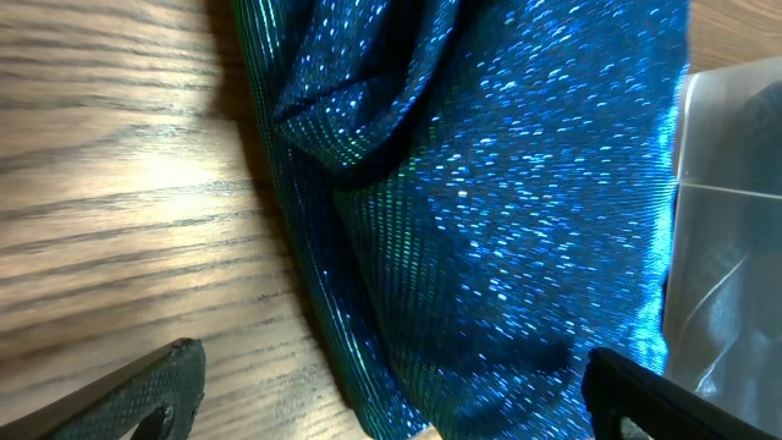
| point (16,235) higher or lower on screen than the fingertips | Higher. |
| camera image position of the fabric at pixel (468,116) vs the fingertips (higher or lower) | Higher. |
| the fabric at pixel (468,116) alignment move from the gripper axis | Right by 1.8 cm and up by 5.4 cm. |
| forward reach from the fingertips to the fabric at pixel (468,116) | 1.9 cm. |
